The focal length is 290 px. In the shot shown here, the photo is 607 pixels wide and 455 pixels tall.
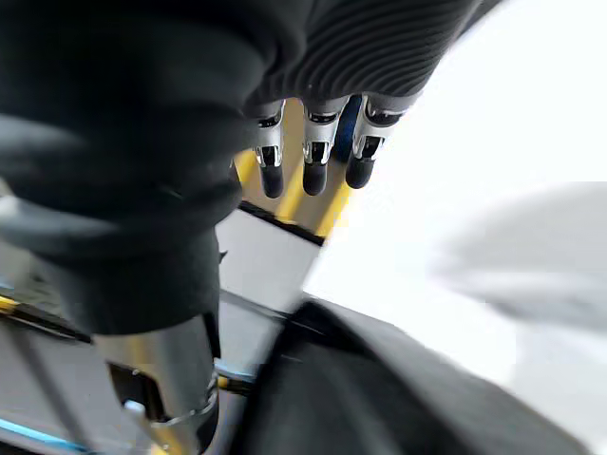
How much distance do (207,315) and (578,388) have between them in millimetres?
84

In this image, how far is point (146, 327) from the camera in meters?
0.063

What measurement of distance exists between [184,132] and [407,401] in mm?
71

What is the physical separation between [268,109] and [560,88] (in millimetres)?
95

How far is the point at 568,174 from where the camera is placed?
0.074 meters

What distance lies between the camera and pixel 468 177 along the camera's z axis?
0.278ft

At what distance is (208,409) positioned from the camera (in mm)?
86

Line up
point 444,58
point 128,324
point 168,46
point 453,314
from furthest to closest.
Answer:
point 444,58 → point 453,314 → point 128,324 → point 168,46

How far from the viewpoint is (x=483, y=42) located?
0.133 m

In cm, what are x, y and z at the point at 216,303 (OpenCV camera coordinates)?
(-2.4, 2.1, 7.5)

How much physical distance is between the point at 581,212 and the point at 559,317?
0.023 metres

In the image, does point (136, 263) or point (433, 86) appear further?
point (433, 86)

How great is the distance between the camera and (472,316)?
0.079 meters

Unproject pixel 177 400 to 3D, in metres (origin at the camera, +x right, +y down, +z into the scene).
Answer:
(-0.036, 0.050, 0.079)

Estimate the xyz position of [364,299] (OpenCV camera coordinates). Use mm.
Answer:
(25, 30, 117)

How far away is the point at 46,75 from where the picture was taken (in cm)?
3.8

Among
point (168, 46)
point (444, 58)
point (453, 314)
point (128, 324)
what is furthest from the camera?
point (444, 58)

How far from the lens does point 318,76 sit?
0.222 ft

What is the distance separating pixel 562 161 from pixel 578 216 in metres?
0.040

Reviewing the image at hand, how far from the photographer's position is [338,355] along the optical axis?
0.097 m

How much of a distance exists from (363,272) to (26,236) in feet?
0.373

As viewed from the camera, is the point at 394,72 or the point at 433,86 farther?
the point at 433,86
